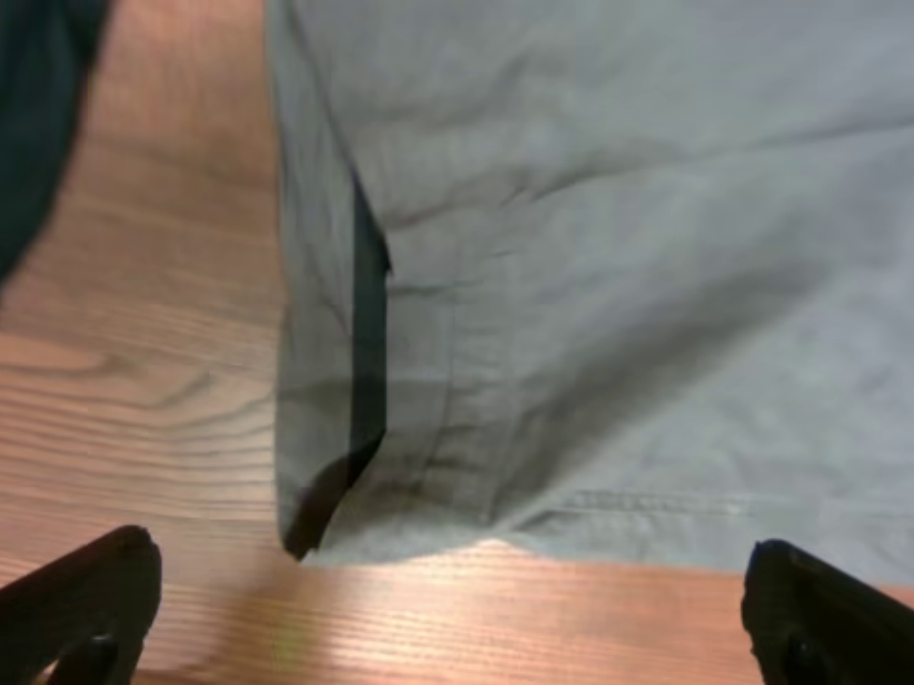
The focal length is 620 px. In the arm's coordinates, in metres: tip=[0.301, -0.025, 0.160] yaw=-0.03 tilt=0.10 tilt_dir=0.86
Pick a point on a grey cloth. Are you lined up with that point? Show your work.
Grey cloth: pixel (716, 196)
Where the gripper would land: (427, 275)
Offset right in the picture ≈ 0.115 m
Offset up in the picture ≈ 0.031 m
Picture right, in the arm's axes = (cos(yaw), sin(yaw)) = (cos(-0.03), sin(-0.03)) = (1.000, -0.030)
Picture up, in the arm's axes = (-sin(yaw), cos(yaw)) = (0.030, 1.000)
Move = offset right × picture right + offset up × picture up = 0.115 × (1.000, -0.030) + 0.031 × (0.030, 1.000) = (0.116, 0.028) m
New position = tip + move = (0.301, -0.025) + (0.116, 0.028) = (0.417, 0.003) m
Distance to move = √(0.116² + 0.028²) = 0.119 m
Lined up (within 0.02 m)? 0.119 ≥ 0.02, so no
